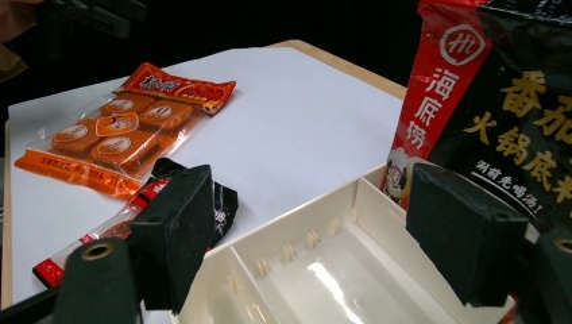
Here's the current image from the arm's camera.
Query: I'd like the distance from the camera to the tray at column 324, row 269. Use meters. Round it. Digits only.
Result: 0.25
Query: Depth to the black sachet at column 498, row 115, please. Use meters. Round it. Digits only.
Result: 0.17
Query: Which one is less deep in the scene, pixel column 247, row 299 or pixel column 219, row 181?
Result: pixel column 247, row 299
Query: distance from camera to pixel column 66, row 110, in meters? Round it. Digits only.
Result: 0.44
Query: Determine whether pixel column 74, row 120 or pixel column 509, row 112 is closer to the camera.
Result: pixel column 509, row 112
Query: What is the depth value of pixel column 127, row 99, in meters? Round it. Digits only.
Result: 0.44
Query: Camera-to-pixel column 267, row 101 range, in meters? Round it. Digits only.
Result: 0.46
